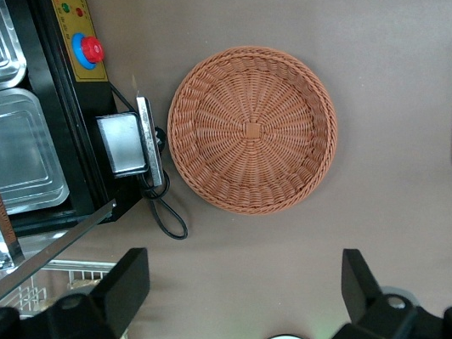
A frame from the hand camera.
Q: How far forward must the end effector still travel before its fingertips draw level with the round reddish-brown basket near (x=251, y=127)? I need it in inches.
A: Approximately 17.6 in
Q: hand lined up w/ the round reddish-brown basket to within 2 in? Answer yes or no.
A: Yes
